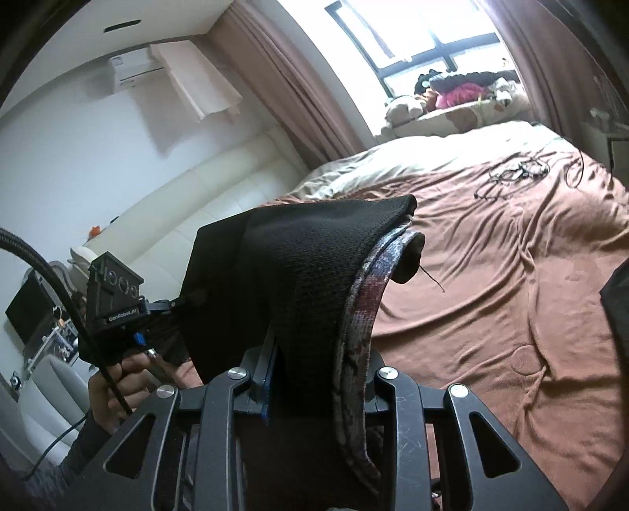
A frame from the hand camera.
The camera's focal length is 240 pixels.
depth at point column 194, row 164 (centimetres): 119.6
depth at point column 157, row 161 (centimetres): 103.5
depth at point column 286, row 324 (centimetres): 9.6
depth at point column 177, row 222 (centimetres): 110.4
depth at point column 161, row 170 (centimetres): 104.7
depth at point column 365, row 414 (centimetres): 7.2
